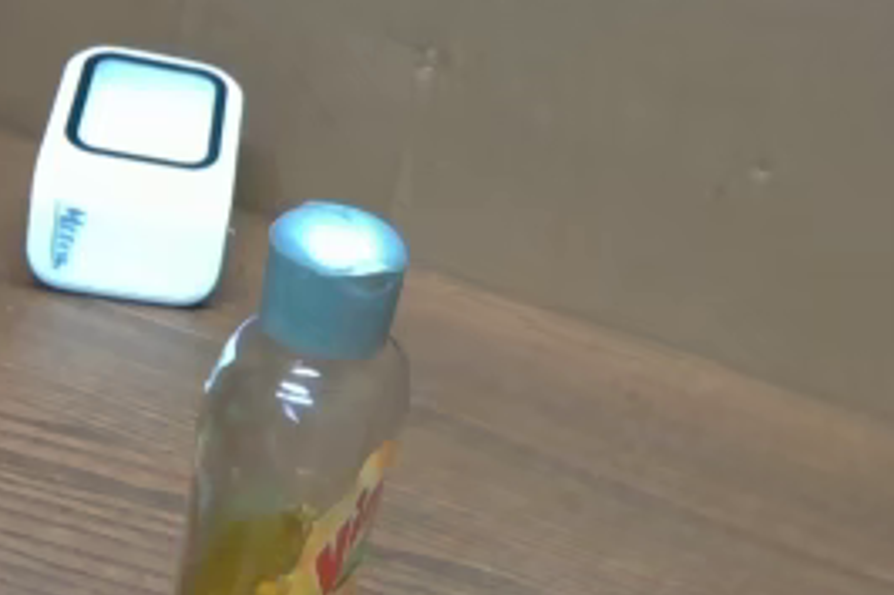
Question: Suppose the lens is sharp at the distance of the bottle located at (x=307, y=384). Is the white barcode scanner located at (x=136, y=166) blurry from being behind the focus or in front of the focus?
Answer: behind the focus

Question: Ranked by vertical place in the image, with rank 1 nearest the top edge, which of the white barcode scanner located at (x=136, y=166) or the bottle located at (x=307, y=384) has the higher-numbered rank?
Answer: the bottle

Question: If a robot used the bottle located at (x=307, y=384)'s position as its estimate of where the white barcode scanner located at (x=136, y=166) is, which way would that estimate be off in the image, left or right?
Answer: right

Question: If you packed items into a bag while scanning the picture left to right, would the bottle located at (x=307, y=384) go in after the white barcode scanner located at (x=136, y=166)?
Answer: yes

